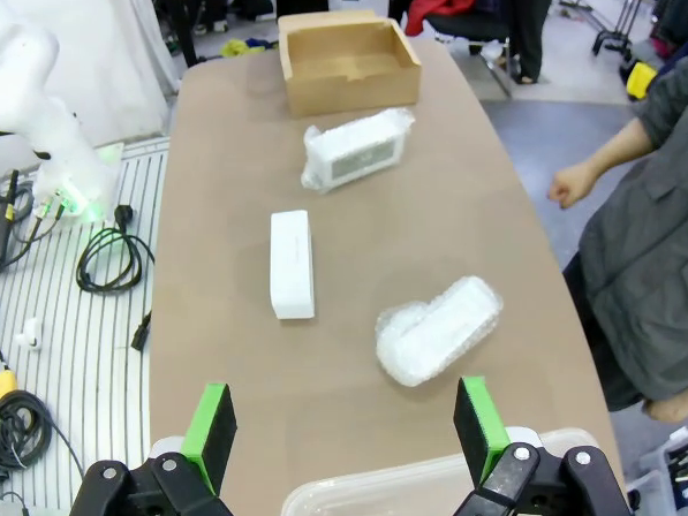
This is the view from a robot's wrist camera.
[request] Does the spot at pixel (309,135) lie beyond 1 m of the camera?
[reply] no
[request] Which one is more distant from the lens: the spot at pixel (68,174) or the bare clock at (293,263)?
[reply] the spot at pixel (68,174)
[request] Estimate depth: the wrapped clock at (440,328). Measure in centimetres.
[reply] 44.5 cm
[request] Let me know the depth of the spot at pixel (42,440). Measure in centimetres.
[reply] 54.8 cm
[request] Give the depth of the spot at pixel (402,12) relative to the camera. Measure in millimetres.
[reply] 2120 mm
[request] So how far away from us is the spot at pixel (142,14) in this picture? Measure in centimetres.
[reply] 165.7 cm
